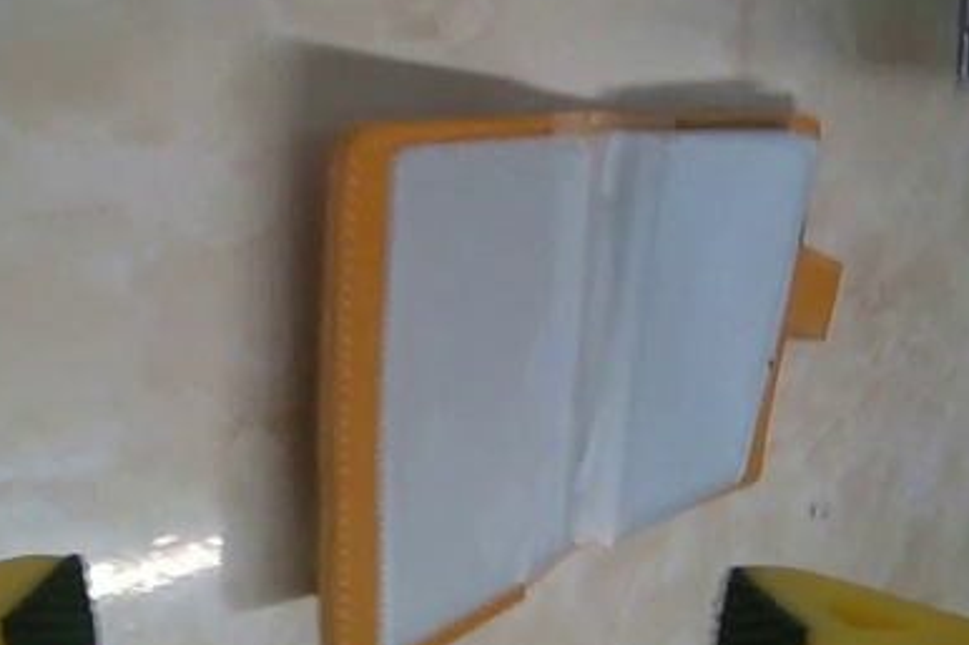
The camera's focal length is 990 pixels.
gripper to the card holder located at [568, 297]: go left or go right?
right
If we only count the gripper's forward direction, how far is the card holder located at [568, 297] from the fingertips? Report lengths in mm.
109
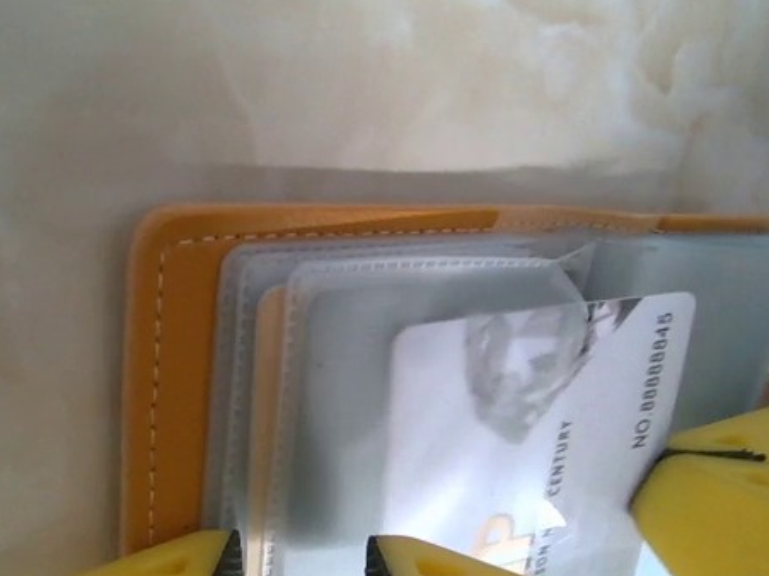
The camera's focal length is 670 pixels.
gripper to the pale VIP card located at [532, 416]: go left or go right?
right
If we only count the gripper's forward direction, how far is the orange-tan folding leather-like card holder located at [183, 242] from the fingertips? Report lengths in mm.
6
